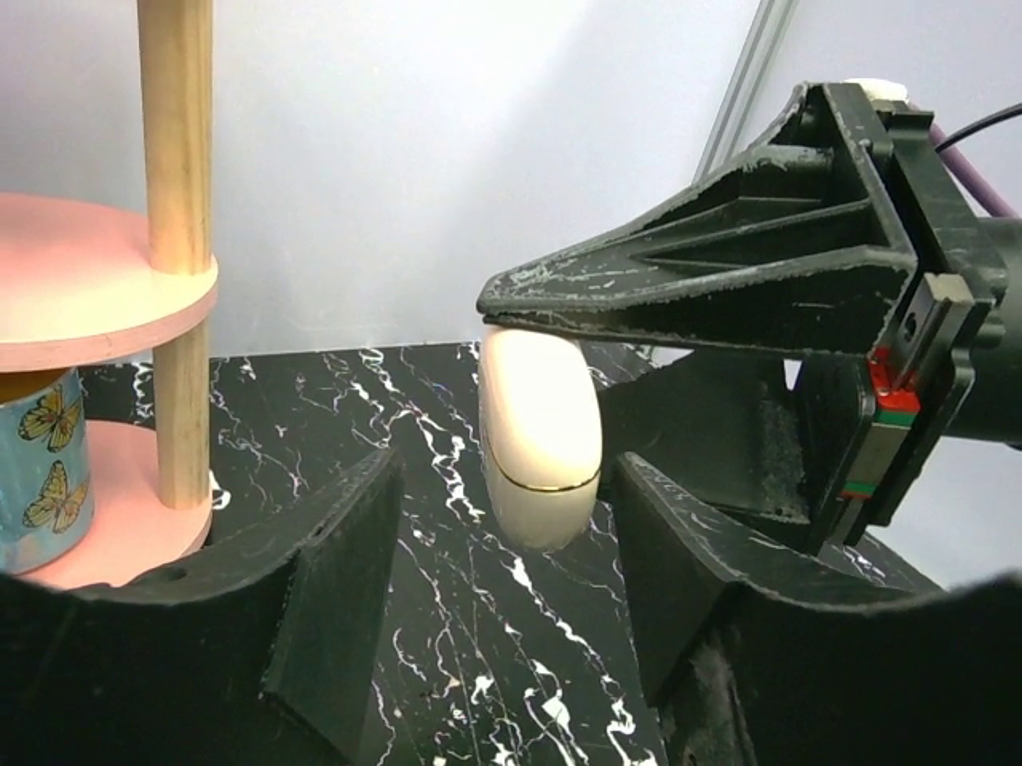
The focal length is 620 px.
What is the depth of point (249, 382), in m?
0.595
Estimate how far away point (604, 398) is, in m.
0.180
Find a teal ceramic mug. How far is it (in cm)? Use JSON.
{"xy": [43, 455], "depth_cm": 31.3}
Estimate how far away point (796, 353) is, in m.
0.121
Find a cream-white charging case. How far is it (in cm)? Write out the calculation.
Pixel: (540, 434)
Edges: (540, 334), (540, 549)
Span in pixels = 549 - 334 = 215 px
Real span ~ 4.5 cm
Depth = focal length * real span / span in pixels = 620 * 4.5 / 215 = 13.0 cm
